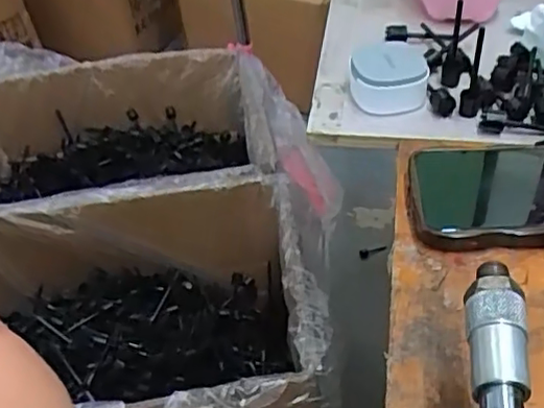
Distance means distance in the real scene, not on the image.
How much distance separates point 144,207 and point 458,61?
0.470 meters

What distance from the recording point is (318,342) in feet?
2.048

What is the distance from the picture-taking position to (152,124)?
3.664 feet

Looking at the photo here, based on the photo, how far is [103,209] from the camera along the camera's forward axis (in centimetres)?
81.5

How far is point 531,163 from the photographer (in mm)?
399

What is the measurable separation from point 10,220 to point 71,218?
2.85 inches

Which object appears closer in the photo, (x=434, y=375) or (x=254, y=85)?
(x=434, y=375)

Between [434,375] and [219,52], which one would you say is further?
[219,52]

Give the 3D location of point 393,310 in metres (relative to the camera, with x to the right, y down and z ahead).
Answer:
(0.064, 0.056, 0.326)

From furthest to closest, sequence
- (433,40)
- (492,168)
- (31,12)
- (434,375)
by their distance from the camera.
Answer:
(31,12)
(433,40)
(492,168)
(434,375)

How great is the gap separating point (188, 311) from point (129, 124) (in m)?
0.394

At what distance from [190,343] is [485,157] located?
52.4cm

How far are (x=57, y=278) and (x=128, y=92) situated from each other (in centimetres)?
36.3

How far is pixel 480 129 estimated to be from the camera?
437 millimetres

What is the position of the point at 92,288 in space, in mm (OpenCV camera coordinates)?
(-234, 115, 876)

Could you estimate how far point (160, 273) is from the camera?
888mm

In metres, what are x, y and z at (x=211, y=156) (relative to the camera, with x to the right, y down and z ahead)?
(-0.096, -0.075, 1.088)

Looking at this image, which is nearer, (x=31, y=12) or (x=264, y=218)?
(x=264, y=218)

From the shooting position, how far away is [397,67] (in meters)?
0.444

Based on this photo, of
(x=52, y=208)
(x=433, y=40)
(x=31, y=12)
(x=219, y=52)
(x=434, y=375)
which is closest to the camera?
(x=434, y=375)

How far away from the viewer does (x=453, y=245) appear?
0.347 metres

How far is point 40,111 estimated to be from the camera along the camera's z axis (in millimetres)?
1106

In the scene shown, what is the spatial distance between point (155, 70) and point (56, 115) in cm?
17.6
